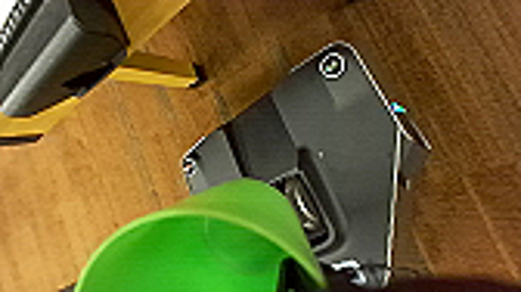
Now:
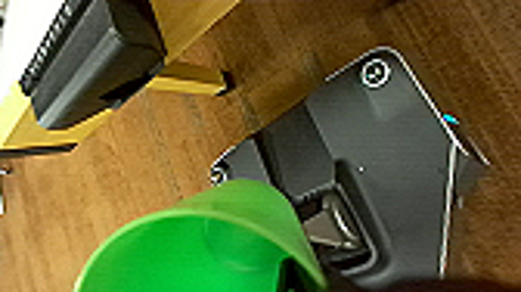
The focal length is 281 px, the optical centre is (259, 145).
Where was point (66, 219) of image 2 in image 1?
[35, 217]
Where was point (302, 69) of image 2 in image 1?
[270, 63]
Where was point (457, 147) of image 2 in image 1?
[401, 132]
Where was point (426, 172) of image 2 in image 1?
[376, 156]
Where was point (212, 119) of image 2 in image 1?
[184, 112]
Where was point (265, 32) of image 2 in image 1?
[235, 26]
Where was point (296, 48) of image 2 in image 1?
[265, 42]
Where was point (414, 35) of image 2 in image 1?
[371, 32]
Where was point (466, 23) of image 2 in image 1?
[416, 21]
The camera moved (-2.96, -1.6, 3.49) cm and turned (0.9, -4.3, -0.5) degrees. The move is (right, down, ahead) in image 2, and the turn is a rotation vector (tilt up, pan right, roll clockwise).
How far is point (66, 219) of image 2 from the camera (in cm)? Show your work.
Same point in image 1: (35, 217)
Lens distortion: small
Without the rotation = (35, 217) rotated by (-0.9, 4.3, 0.5) degrees = (66, 216)
Shift in y = 216 - 219 = -3 px, too small to triangulate
Depth ~ 243.7 cm
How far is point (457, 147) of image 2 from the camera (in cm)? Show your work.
Same point in image 1: (401, 132)
Lens distortion: small
Without the rotation = (401, 132) rotated by (-0.9, 4.3, 0.5) degrees = (429, 137)
Shift in x = 429 - 457 = -28 px
Pixels from centre = 429 - 259 = 170 px
Depth = (focal length * move right - pixels from centre * move ahead) / shift = (281 * (-2.96) - 170 * 3.49) / (-28) = (-831.76 - 593.3) / (-28) = -1425.06 / (-28) = 50.9 cm
